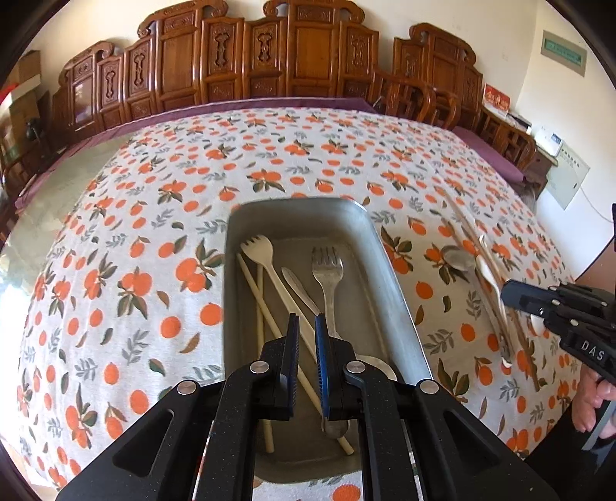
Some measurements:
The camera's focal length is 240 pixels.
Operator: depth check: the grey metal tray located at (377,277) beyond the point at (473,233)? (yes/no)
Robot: No.
